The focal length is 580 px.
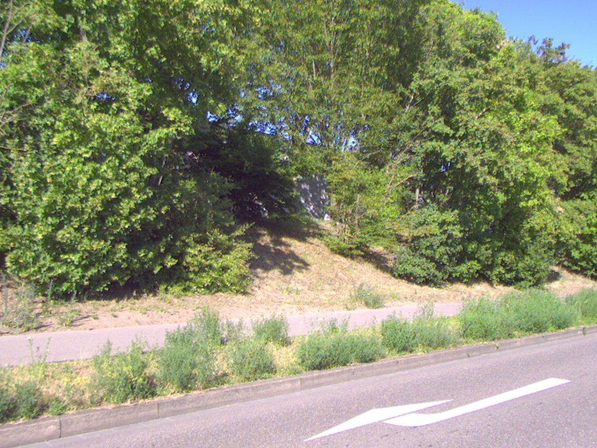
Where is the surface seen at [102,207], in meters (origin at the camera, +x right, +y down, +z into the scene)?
(-3.50, -0.29, 10.05)

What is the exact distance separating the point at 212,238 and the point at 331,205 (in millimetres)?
11817

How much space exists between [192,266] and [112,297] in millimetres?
1889

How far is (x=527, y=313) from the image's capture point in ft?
38.3

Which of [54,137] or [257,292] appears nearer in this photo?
[54,137]

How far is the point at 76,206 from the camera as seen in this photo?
9.91m

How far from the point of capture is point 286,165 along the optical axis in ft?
59.3

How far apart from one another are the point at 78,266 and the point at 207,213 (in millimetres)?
3681

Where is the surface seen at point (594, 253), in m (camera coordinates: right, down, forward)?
(14.25, 1.46, 29.47)

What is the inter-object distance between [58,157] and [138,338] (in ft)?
13.9

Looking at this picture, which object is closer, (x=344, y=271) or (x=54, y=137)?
(x=54, y=137)

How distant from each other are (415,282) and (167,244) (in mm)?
9113

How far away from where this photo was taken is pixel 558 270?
91.9ft

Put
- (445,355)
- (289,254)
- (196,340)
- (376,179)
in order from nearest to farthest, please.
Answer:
(196,340)
(445,355)
(289,254)
(376,179)

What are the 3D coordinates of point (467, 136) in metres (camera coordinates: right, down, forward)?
(4.84, -2.40, 17.36)

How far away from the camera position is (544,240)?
73.1ft

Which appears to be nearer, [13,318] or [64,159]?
[13,318]

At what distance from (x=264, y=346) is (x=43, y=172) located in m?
4.81

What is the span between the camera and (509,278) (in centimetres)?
2239

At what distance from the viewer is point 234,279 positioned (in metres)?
13.3

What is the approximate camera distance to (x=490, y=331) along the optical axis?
10.6 meters

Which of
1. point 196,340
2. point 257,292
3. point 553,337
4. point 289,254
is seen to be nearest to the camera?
point 196,340

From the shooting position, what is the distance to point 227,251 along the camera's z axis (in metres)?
13.4
